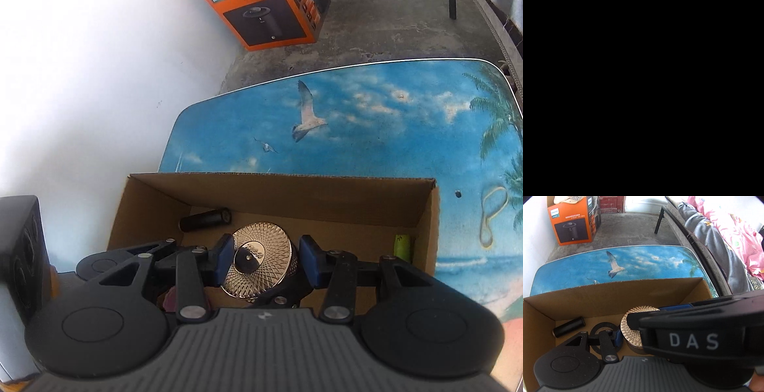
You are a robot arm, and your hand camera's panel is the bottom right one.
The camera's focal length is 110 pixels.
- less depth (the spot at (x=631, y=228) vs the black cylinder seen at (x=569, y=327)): black cylinder seen at (x=569, y=327)
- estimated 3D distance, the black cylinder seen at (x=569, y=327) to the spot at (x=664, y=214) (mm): 1252
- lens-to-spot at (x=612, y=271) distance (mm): 287
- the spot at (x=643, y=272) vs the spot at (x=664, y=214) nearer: spot at (x=643, y=272)
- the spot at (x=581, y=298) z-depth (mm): 150
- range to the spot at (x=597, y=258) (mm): 300
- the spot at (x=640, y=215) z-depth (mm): 1383
